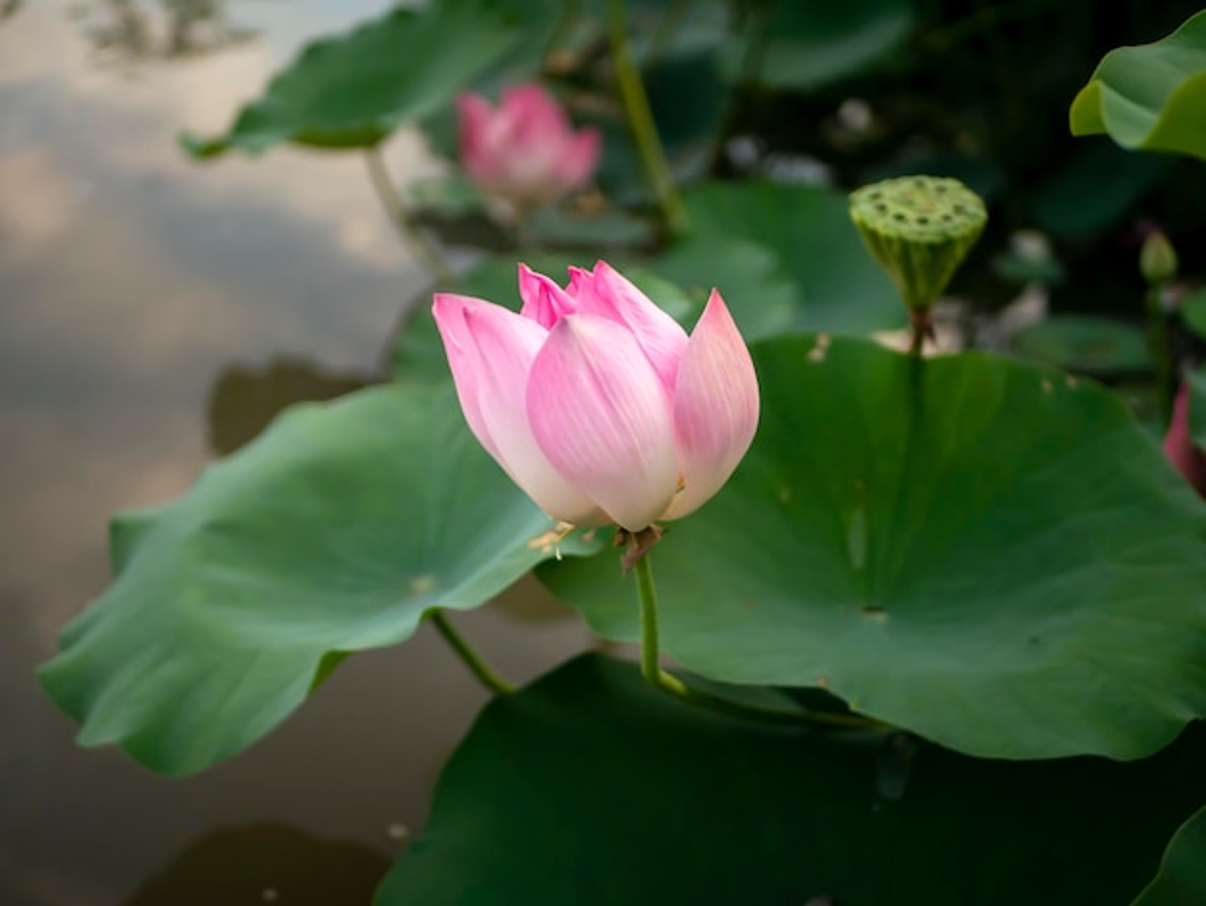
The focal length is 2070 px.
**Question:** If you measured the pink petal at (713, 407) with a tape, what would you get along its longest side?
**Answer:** About 3.7 inches.

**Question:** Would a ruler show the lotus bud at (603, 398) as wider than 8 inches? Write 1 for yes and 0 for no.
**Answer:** 0

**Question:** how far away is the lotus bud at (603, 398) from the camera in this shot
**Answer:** About 35.8 inches.

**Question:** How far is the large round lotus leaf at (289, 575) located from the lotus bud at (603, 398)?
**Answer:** About 14.3 inches.

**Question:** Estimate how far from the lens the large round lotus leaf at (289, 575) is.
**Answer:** About 47.6 inches.

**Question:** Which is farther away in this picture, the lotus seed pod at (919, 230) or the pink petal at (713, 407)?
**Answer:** The lotus seed pod.

